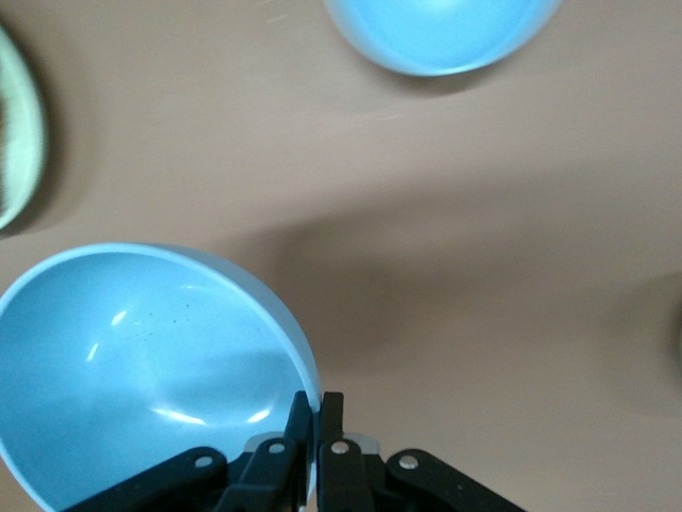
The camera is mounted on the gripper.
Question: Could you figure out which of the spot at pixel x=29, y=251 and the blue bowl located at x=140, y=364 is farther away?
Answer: The spot at pixel x=29, y=251

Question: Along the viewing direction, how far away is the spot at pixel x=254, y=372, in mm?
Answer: Roughly 196mm

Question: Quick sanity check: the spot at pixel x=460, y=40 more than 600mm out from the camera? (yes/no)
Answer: No

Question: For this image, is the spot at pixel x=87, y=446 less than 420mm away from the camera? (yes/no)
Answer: Yes

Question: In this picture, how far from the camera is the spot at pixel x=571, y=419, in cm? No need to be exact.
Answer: Roughly 37cm

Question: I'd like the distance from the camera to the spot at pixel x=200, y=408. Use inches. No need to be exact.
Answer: Roughly 8in

